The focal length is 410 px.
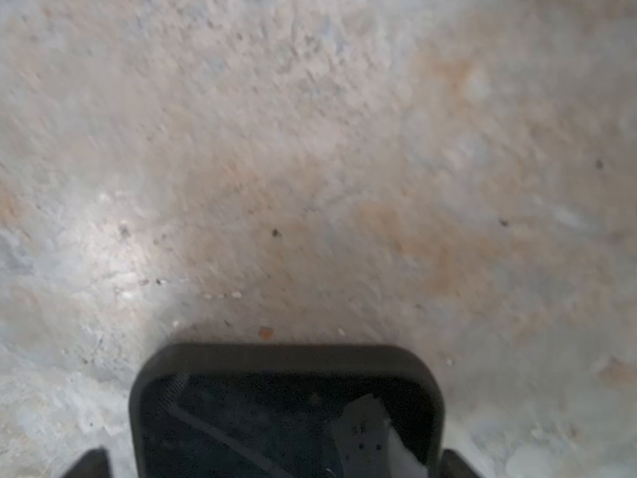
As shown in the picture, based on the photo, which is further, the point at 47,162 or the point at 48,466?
the point at 48,466

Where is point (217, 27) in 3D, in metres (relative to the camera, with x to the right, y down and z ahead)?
(-0.021, -0.040, 0.081)

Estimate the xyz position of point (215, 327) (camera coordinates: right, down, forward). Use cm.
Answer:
(-2.7, 2.1, 10.1)

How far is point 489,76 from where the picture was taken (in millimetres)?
89

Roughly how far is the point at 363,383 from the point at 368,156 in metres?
0.048

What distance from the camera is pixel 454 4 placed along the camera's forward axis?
84mm

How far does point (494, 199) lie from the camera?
0.097m

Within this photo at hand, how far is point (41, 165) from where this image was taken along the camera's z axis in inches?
3.36

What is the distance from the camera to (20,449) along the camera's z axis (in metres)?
0.108

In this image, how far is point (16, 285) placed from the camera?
0.093 m

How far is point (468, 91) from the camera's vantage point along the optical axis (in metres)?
0.090

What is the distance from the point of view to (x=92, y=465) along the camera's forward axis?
80 millimetres

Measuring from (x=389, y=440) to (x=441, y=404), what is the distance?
0.015 m

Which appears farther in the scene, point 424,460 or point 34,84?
point 424,460

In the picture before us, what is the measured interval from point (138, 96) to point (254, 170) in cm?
2.9

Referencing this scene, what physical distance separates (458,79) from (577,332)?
0.213 ft

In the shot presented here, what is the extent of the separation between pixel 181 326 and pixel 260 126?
0.050 meters

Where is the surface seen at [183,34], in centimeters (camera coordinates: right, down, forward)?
(-2.8, -3.9, 8.1)

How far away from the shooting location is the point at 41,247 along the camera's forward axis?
9.1 centimetres

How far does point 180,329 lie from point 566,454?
0.353 feet
